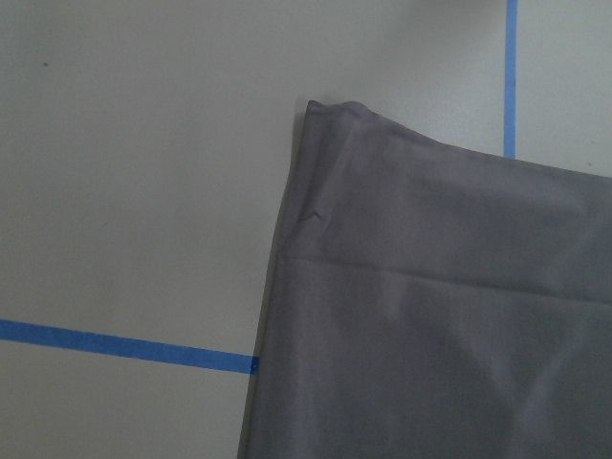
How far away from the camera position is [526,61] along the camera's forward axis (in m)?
0.36

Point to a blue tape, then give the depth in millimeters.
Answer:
[125, 345], 244 millimeters

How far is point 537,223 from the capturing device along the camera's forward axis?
0.33 m

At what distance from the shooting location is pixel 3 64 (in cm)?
26.5

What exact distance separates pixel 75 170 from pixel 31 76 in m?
0.07

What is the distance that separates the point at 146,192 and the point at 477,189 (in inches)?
8.91

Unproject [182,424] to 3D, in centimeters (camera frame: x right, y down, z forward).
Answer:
(-6.7, 10.4, 24.1)

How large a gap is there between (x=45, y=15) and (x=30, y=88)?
0.05m

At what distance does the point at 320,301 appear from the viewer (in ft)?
0.90

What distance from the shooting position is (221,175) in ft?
0.92

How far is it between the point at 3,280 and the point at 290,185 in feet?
0.56

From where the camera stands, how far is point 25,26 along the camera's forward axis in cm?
27.4

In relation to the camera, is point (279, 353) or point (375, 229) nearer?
point (279, 353)

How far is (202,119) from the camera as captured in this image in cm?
28.6

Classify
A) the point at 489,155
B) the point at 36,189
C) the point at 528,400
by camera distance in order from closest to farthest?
1. the point at 36,189
2. the point at 528,400
3. the point at 489,155

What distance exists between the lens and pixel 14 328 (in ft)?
0.77

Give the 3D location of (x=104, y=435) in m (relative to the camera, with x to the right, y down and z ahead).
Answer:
(-0.105, 0.106, 0.231)

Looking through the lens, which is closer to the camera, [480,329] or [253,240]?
[253,240]
